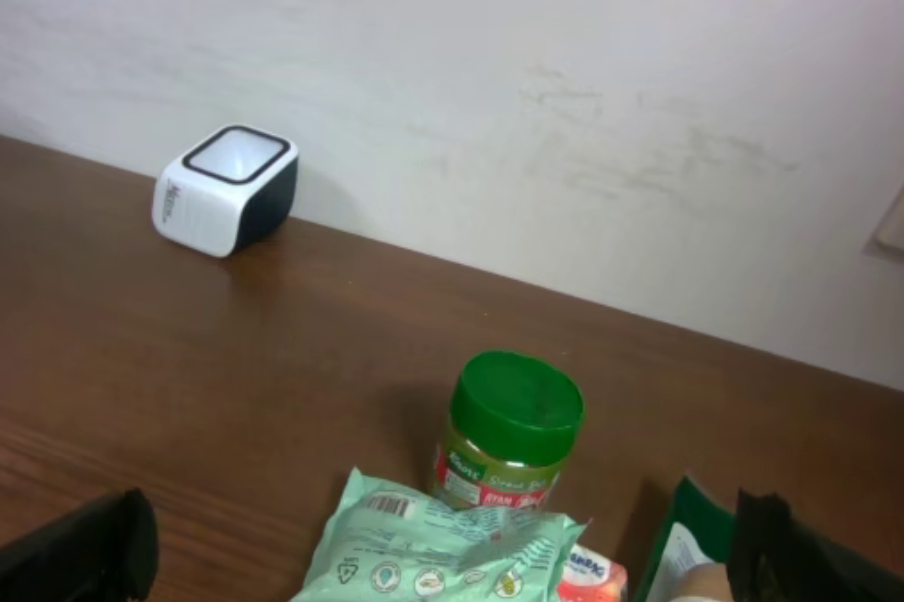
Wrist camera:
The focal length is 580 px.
* **forward distance from fingertips along the tool axis to the green-lidded jar located at (x=516, y=399):** 0.170 metres
* **end effector tip to the thin green packet located at (x=434, y=563) distance:** 0.165 metres
* **the green-lidded jar located at (x=516, y=399) offset left or right of the jaws:** right: 0.043 metres
